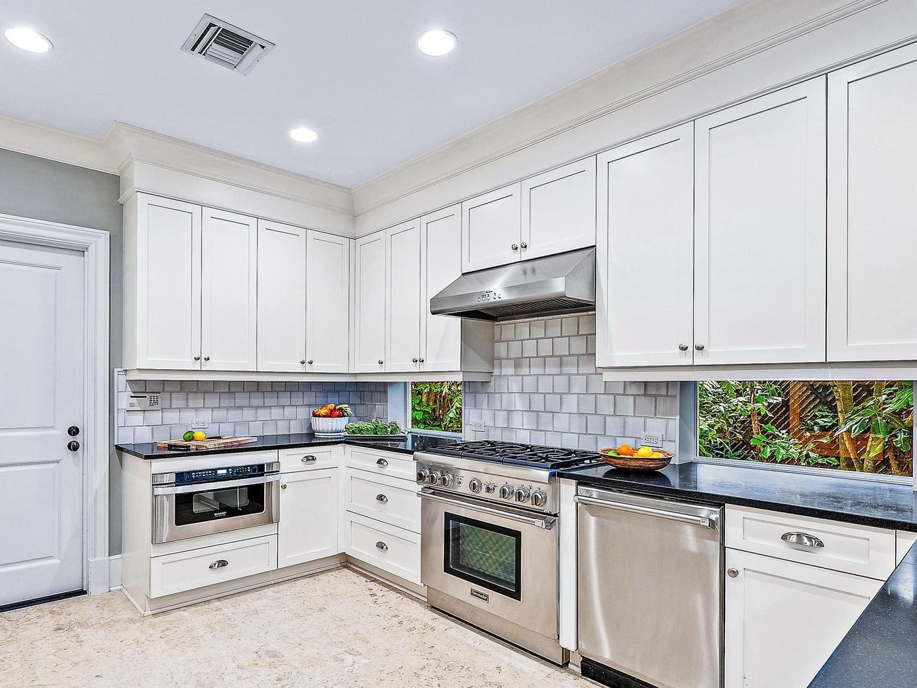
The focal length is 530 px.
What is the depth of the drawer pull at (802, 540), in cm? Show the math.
Edge pixels: (780, 536), (824, 544)
Physical span ~ 14.9 cm
Apparent span = sqrt((824 - 780)**2 + (544 - 536)**2) = 45 px
Depth = focal length * physical span / apparent span = 530 * 14.9 / 45 = 175.5 cm
